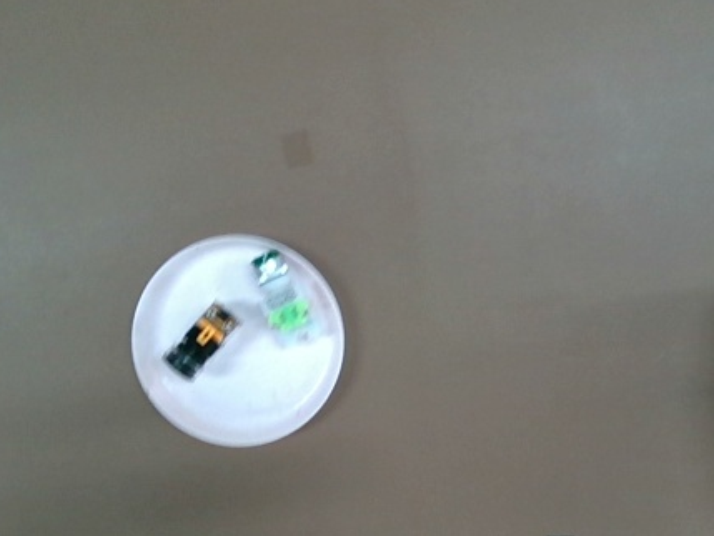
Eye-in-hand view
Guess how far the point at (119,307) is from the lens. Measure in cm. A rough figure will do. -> That's 59 centimeters.
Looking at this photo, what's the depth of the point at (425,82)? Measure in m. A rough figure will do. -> Its depth is about 0.58 meters.
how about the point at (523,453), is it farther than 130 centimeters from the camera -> No.
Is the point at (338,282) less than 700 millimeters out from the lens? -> Yes.
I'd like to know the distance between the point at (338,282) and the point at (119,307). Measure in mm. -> It's about 199 millimeters.
